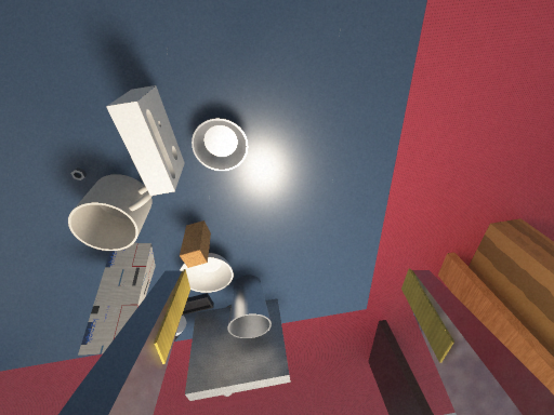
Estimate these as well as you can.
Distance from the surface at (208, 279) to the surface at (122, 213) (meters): 0.218
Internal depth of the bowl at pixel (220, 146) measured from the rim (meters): 0.019
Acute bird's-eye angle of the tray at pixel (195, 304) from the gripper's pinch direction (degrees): 12
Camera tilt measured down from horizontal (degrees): 54
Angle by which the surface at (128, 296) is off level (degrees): 70
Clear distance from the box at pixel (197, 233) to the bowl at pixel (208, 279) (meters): 0.021
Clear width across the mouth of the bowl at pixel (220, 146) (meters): 0.076
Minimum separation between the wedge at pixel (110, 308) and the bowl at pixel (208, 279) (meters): 0.053
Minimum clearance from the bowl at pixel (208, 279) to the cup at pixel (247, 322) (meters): 0.027
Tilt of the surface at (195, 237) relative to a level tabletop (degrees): 90
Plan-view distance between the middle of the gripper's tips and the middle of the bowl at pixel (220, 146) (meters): 0.082
